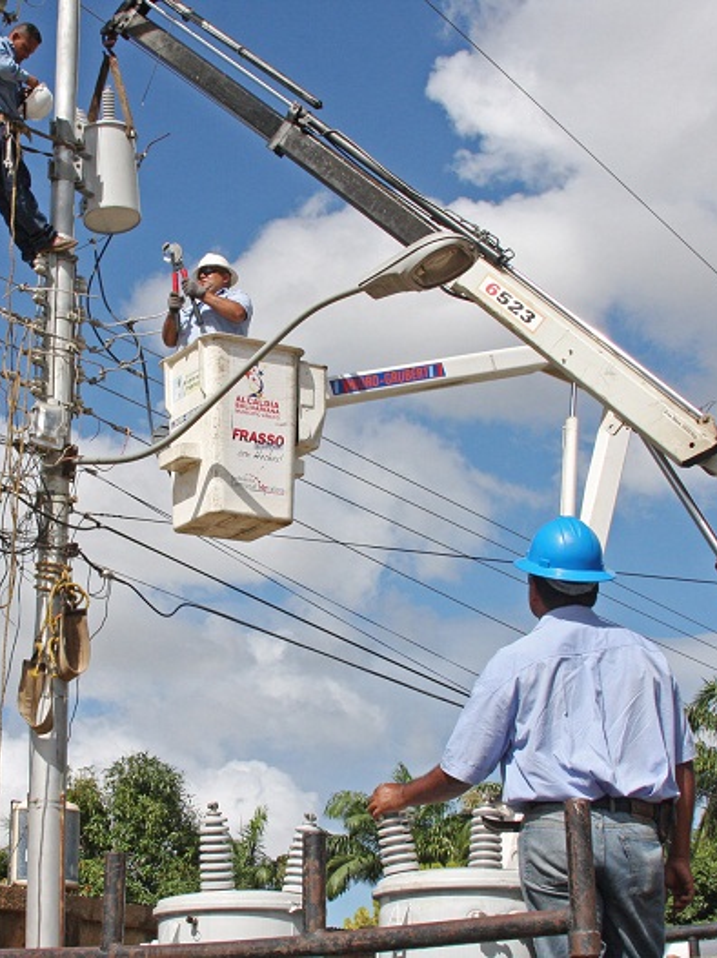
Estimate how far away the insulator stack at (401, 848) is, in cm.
776.2
